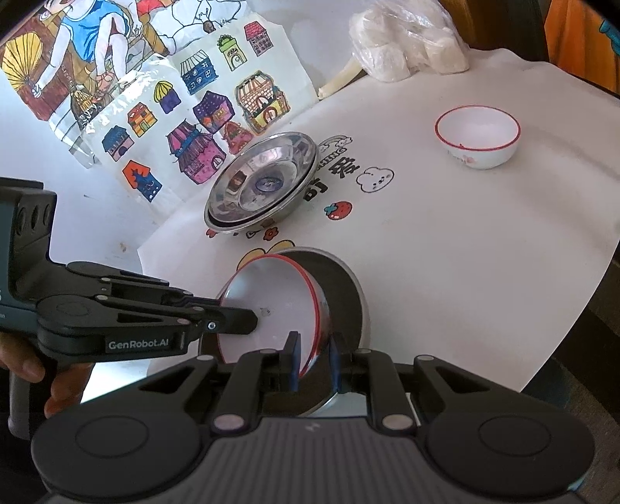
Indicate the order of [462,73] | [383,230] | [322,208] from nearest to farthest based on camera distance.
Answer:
[383,230] < [322,208] < [462,73]

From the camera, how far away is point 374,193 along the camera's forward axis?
283 millimetres

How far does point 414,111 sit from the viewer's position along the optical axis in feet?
1.119

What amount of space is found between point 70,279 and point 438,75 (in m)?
0.557

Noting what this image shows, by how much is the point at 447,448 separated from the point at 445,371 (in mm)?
36

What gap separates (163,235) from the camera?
1.459 feet

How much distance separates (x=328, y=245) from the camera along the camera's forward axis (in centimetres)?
27.0

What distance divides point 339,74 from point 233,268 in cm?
41.6

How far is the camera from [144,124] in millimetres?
358

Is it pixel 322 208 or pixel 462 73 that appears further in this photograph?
pixel 462 73

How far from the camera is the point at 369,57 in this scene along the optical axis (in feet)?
1.271

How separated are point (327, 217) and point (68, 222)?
45.2 cm

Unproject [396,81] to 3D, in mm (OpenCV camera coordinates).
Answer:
(148, -330, 414)

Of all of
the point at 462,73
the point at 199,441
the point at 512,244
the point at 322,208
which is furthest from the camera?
the point at 462,73

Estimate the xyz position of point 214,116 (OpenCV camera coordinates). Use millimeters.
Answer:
(-165, -253, 409)

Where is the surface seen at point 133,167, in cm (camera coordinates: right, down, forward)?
(-29.7, -16.7, 38.7)

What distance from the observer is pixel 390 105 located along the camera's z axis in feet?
1.222

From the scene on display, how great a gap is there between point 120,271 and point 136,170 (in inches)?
11.81

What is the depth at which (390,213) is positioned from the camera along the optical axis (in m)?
0.259

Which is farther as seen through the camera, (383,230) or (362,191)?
(362,191)

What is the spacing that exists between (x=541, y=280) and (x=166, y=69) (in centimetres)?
53.1

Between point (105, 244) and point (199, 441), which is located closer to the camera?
point (199, 441)

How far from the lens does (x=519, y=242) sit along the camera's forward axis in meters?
0.183
